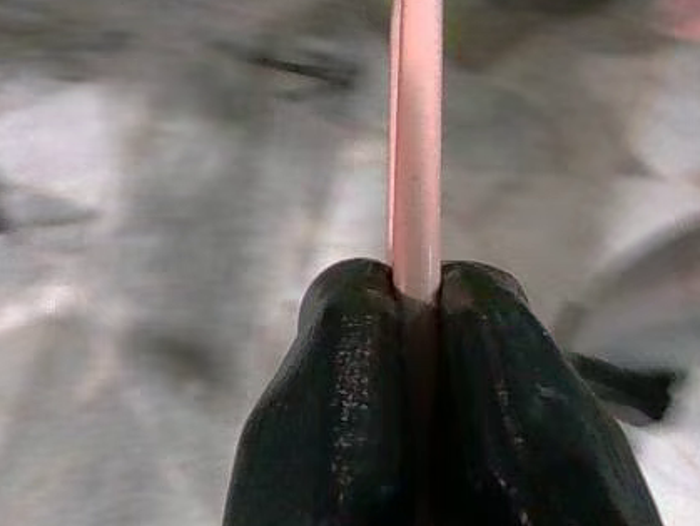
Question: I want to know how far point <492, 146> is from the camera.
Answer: Approximately 996 millimeters.

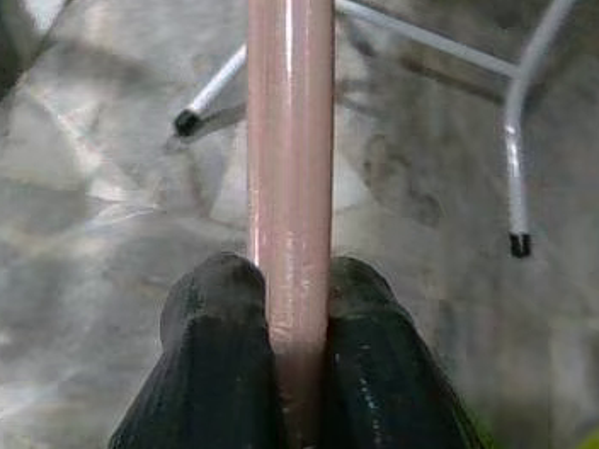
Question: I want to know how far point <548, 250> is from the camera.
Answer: Approximately 1031 millimeters.

